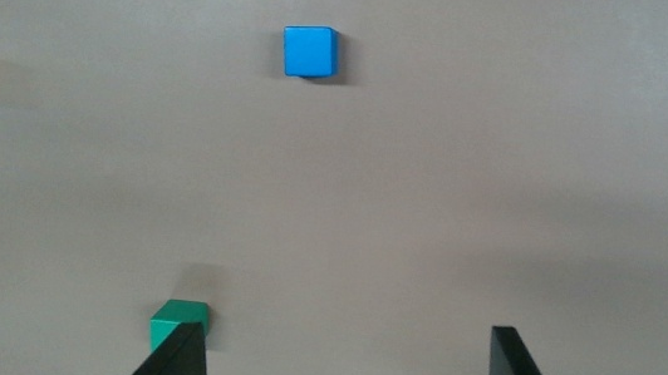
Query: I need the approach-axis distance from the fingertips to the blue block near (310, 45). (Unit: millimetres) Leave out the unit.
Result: 351
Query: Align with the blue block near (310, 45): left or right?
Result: left
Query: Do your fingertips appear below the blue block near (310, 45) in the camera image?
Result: yes
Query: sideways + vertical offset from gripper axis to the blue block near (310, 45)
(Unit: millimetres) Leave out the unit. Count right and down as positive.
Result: -62, -138
